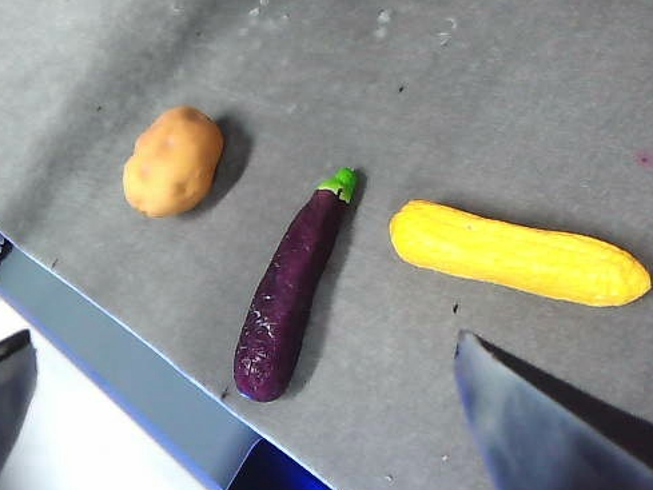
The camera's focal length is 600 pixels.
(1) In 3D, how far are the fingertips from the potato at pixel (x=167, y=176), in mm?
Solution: Roughly 329 millimetres.
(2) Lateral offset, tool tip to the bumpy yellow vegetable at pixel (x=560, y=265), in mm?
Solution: 159 millimetres right.
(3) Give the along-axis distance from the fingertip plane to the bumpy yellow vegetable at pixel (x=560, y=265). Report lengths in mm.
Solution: Roughly 164 millimetres.
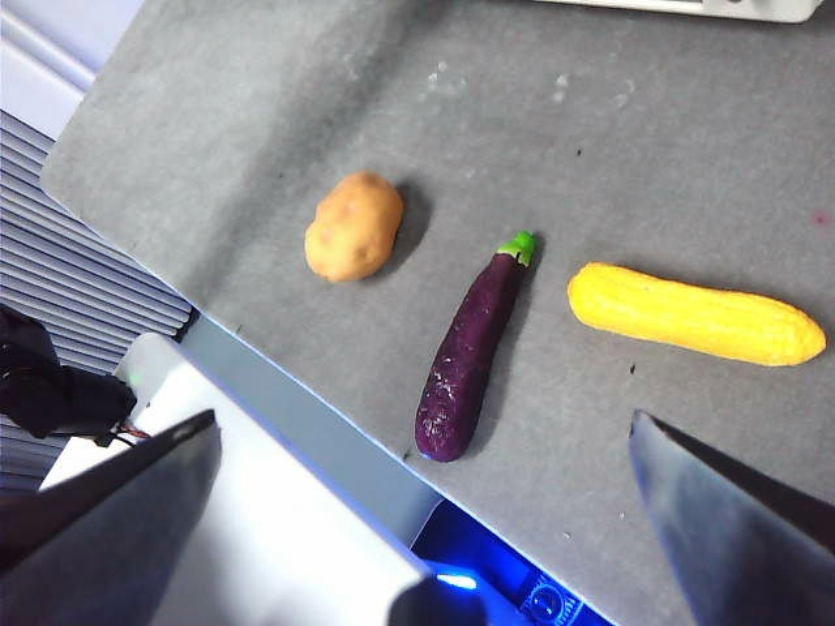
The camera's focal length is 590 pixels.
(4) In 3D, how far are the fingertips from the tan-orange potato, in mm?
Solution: Roughly 329 millimetres.
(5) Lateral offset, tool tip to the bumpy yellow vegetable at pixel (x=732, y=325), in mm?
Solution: 158 millimetres right.
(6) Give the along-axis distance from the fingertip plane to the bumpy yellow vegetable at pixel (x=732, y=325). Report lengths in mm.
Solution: Roughly 166 millimetres.
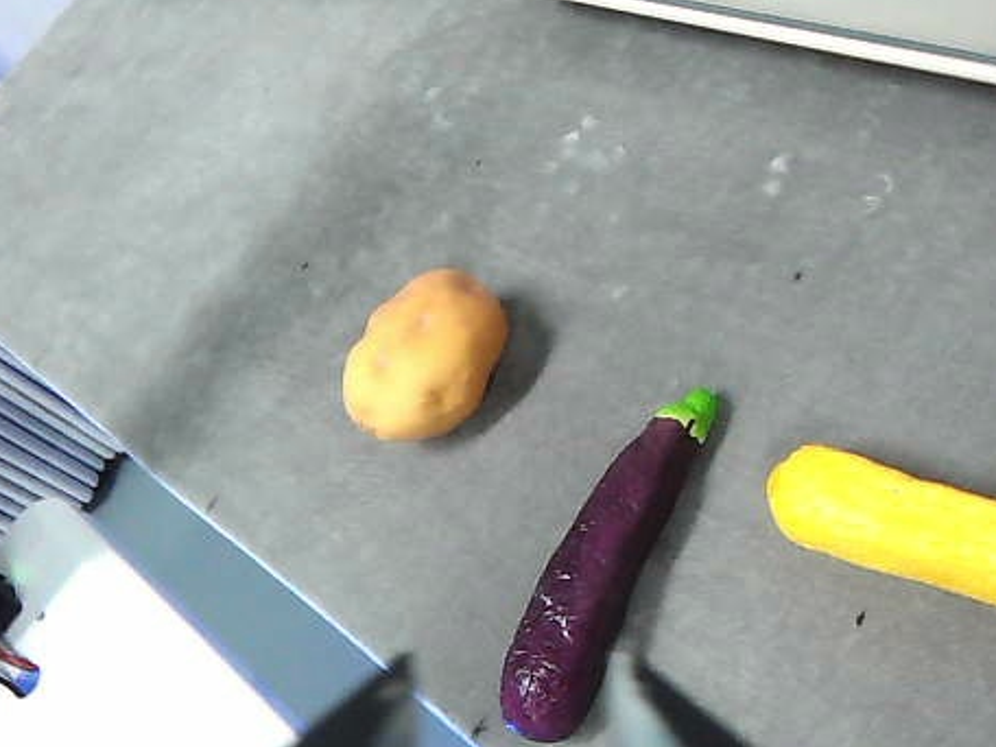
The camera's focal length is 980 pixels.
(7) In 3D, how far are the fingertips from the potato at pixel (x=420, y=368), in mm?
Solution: Roughly 341 millimetres.
